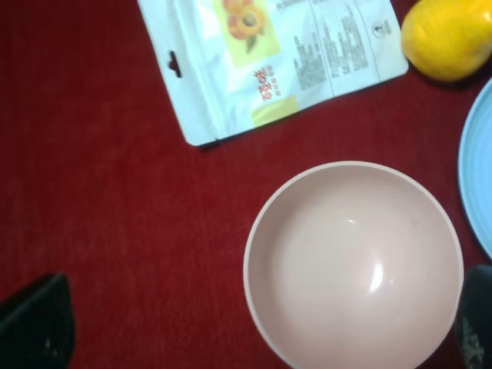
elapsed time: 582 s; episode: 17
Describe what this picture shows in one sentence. An empty pale pink bowl sits on a dark red surface near a white packet with fruit printed on it, a yellow object and part of a light blue dish.
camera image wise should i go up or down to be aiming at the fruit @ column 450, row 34 up
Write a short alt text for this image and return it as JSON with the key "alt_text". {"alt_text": "Overhead view of an empty pale pink bowl and a white packet on a dark red surface"}
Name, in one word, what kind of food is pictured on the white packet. Fruit
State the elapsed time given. 582 s
